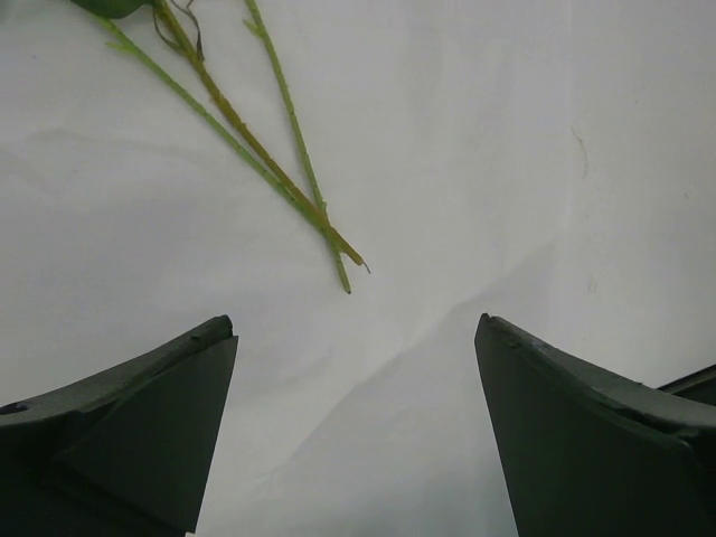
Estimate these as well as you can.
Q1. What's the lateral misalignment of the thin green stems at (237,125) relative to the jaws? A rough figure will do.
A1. I'd say 8 cm left.

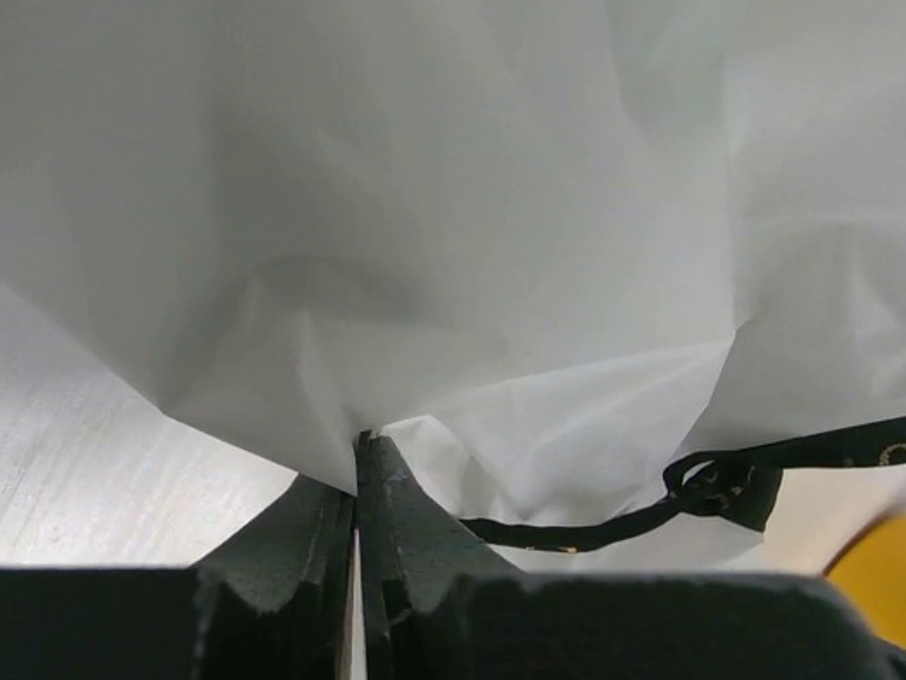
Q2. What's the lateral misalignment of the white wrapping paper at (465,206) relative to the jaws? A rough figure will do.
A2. I'd say 3 cm right.

